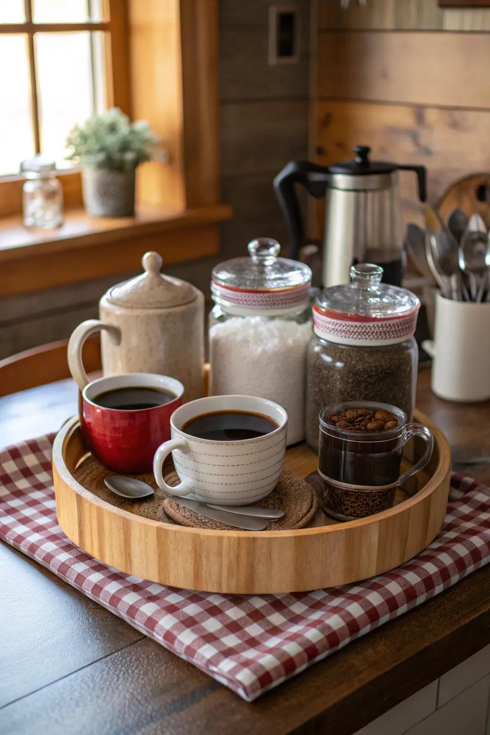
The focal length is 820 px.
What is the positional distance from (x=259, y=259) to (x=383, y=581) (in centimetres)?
42

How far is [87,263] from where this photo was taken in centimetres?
189

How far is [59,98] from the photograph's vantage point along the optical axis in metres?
1.96

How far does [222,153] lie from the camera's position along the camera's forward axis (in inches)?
81.1

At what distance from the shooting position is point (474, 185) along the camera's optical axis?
5.55 ft

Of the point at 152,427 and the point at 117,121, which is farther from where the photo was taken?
the point at 117,121

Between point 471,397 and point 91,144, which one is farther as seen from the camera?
point 91,144

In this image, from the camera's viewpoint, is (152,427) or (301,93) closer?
(152,427)

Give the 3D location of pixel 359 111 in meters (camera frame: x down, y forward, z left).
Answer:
(-0.63, 2.02, -0.28)

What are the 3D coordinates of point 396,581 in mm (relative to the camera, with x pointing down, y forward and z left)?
(188, 723, -133)

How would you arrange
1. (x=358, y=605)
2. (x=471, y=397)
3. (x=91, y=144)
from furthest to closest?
(x=91, y=144), (x=471, y=397), (x=358, y=605)

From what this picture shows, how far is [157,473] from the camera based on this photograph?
29.6 inches

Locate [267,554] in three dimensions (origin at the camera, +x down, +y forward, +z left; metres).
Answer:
(0.16, 0.70, -0.02)

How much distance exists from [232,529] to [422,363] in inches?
26.3

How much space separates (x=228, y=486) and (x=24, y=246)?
1.11 metres

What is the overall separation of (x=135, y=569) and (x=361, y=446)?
234mm

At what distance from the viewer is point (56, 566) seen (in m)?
0.76

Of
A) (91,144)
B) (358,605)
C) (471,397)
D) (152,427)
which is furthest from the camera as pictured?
(91,144)

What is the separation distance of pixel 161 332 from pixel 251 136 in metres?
1.28

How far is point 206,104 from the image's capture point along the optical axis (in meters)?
1.98

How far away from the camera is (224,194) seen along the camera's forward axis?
2107mm

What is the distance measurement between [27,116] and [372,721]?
163 cm

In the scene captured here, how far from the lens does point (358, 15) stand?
1945 mm
